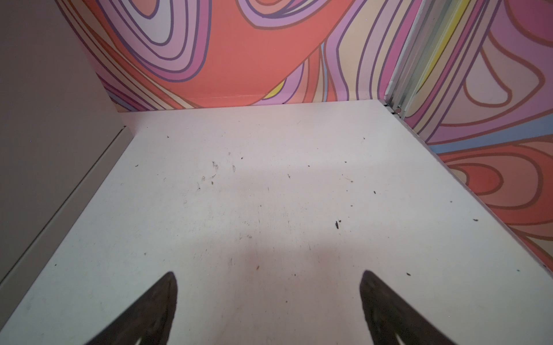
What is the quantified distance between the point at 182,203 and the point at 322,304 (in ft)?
0.560

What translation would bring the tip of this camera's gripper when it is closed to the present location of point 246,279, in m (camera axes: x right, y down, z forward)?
(-0.015, 0.037, 0.073)

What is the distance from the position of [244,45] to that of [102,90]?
0.230 m

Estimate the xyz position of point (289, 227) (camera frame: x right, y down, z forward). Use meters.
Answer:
(0.025, 0.054, 0.200)

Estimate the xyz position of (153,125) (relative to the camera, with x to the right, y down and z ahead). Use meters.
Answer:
(-0.193, -0.075, 0.337)

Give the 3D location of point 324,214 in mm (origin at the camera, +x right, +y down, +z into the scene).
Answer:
(65, 43, 210)

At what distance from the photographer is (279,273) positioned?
17.0cm

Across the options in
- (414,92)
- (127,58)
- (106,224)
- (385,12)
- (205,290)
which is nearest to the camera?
(205,290)

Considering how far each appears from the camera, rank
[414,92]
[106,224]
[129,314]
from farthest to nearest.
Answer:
[414,92] → [106,224] → [129,314]

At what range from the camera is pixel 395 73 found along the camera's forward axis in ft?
1.272

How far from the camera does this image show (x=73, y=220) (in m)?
0.208

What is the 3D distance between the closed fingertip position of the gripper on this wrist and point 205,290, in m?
0.094

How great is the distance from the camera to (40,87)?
0.186 m

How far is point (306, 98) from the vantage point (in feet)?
1.364

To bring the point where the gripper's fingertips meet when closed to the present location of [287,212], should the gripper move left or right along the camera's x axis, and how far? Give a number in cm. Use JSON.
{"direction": "right", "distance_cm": 2.5}

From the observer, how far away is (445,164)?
32.7cm

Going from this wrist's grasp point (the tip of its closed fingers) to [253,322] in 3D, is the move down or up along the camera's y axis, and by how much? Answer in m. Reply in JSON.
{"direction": "down", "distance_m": 0.057}

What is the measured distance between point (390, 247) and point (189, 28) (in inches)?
16.28

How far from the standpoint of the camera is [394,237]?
0.624ft

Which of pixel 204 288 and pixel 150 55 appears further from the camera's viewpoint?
pixel 150 55

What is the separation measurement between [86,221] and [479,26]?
0.548 metres

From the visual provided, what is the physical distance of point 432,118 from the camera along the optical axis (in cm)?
34.8

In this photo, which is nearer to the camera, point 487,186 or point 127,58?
point 487,186

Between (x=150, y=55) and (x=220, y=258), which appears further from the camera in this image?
(x=150, y=55)

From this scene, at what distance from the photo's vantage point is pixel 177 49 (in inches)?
13.68

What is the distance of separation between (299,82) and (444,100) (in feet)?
0.815
